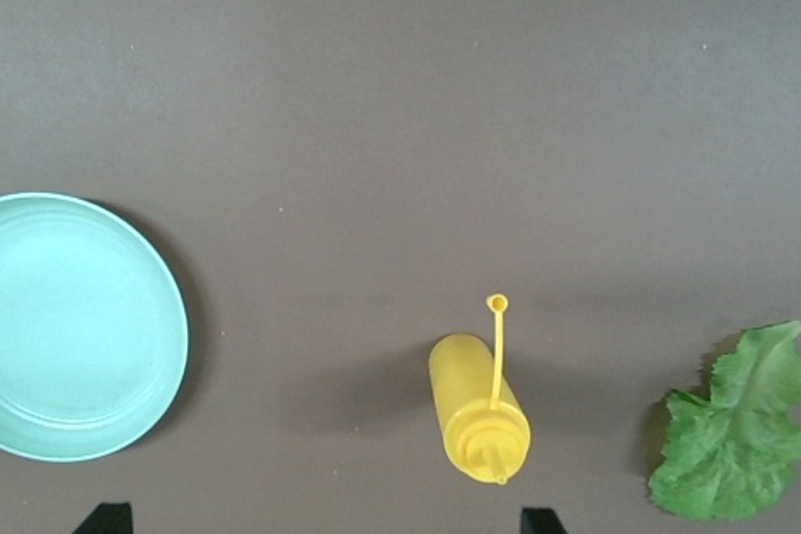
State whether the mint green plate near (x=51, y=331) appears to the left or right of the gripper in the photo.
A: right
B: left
B
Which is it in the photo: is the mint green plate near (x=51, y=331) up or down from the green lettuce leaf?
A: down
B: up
B
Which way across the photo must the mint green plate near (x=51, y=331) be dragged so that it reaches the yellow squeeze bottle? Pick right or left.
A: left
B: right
B
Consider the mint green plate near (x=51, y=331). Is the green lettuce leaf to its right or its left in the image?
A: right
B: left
A
